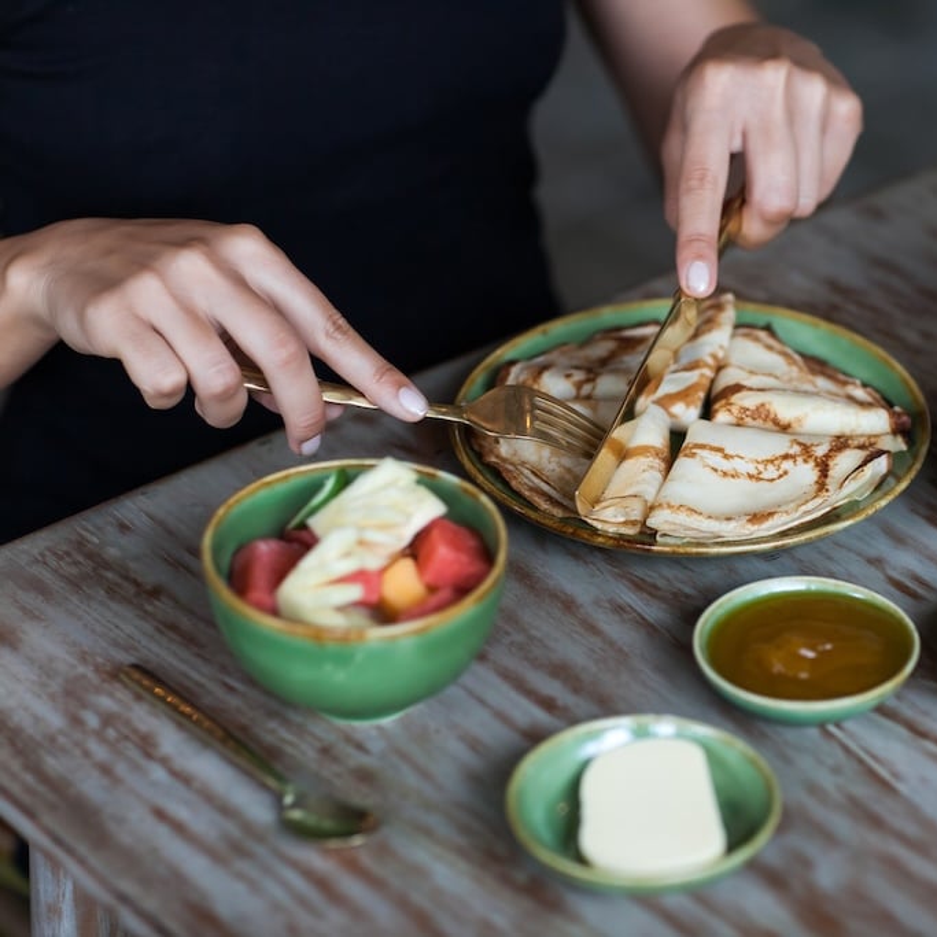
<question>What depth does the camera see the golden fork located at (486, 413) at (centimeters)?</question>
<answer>106.8 centimeters</answer>
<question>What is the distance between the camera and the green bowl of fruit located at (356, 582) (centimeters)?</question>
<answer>90.5 centimeters</answer>
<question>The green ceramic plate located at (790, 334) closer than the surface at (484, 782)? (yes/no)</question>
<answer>No</answer>
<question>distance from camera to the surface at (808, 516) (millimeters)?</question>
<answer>1022 millimeters</answer>
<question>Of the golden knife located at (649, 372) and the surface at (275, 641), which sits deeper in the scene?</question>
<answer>The golden knife located at (649, 372)</answer>
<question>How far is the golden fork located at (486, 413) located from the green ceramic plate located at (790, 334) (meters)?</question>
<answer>0.183 meters</answer>
